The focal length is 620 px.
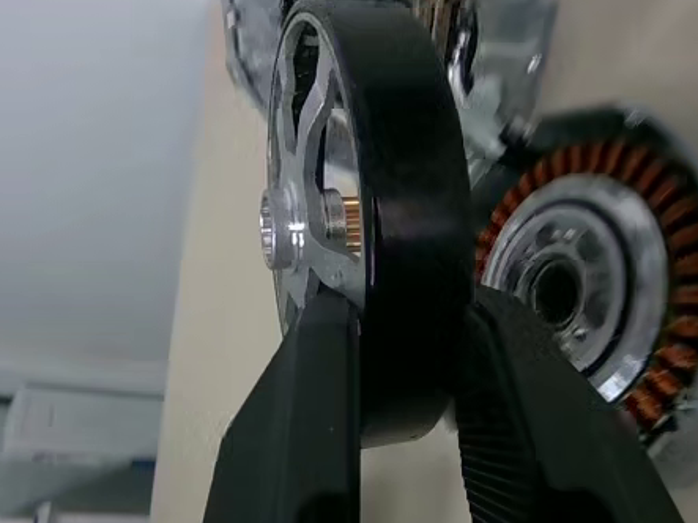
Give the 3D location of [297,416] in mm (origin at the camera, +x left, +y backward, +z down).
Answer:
(5, -65, 16)

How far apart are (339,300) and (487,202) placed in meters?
0.107

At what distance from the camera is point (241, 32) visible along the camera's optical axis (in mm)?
171

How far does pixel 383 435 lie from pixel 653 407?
0.065m

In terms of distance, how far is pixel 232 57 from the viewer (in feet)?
0.580

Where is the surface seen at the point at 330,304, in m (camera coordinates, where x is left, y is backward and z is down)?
(0.003, -0.083, 0.006)

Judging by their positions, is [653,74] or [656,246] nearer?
[656,246]

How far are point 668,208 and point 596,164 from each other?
24mm

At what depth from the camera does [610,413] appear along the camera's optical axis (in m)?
0.069

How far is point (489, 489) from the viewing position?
75 mm

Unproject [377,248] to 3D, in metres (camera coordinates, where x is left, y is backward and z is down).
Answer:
(-0.003, -0.077, -0.002)

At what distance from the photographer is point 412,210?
7.8 cm

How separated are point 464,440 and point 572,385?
0.060ft

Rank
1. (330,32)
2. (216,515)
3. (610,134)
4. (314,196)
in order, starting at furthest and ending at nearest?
(610,134), (314,196), (330,32), (216,515)

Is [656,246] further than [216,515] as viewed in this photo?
Yes

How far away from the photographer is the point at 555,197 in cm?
15.7

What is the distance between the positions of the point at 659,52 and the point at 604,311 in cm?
7.6

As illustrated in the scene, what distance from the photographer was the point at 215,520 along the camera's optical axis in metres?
0.063

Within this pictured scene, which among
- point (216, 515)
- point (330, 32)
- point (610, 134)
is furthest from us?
point (610, 134)

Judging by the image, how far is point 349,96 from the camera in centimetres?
8.0

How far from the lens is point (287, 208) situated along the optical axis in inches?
5.02

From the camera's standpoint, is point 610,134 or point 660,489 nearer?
point 660,489

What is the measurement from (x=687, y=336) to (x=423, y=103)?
76 mm
